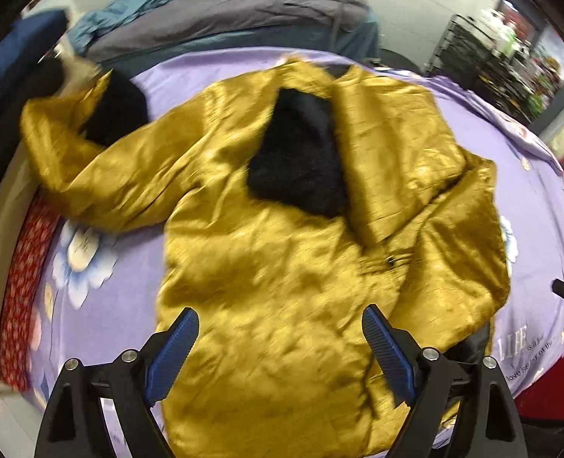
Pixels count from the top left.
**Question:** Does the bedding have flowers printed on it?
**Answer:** Yes, it does.

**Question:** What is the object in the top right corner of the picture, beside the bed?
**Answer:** It is a black rack or basket holding assorted small items.

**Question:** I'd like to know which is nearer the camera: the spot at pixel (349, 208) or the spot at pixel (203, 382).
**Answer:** The spot at pixel (203, 382).

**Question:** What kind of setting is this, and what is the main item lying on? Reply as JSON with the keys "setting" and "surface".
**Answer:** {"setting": "bedroom", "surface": "bed with a purple cover"}

